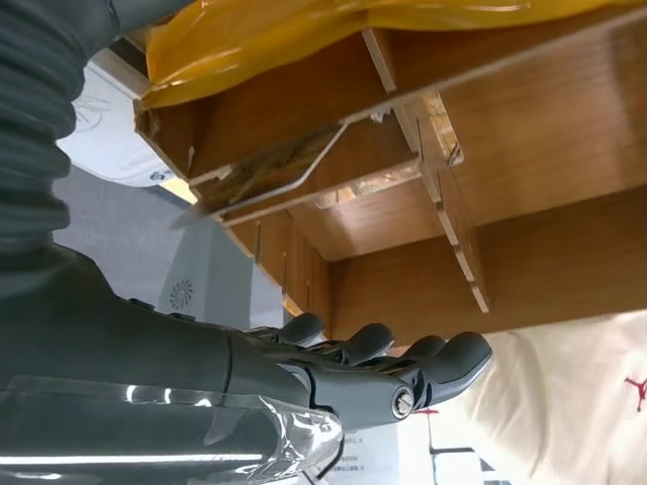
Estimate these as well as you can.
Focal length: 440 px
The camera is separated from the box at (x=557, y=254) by 21.8 cm.
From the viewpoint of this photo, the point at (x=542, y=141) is 20.4 cm away.
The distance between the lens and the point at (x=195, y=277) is 133.2 cm.
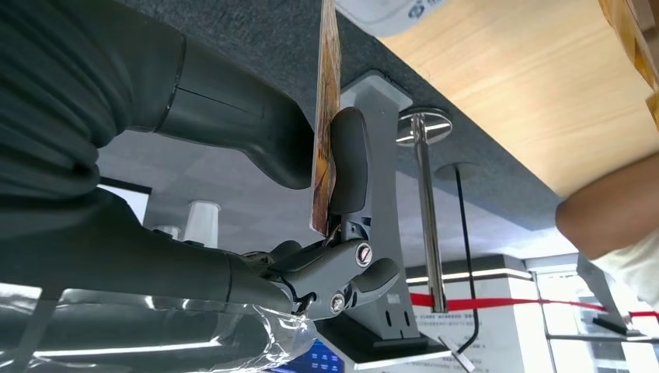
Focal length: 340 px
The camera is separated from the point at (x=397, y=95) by 144.0 cm.
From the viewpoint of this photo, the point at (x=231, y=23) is 113.4 cm away.
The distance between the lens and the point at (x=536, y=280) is 572.1 cm.
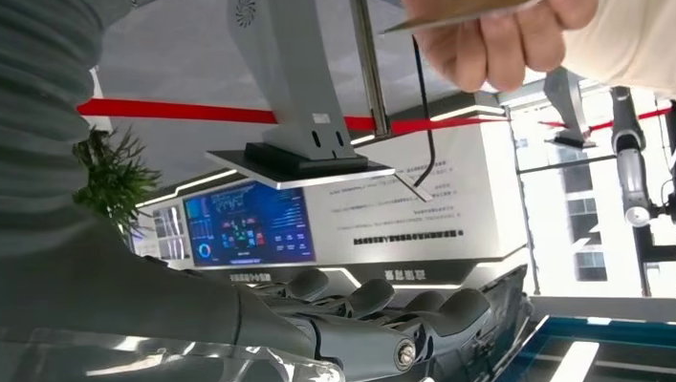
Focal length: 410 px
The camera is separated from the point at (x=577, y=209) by 555.6 cm.
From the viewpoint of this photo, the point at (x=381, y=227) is 622.1 cm away.
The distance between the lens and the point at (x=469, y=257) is 542.3 cm.
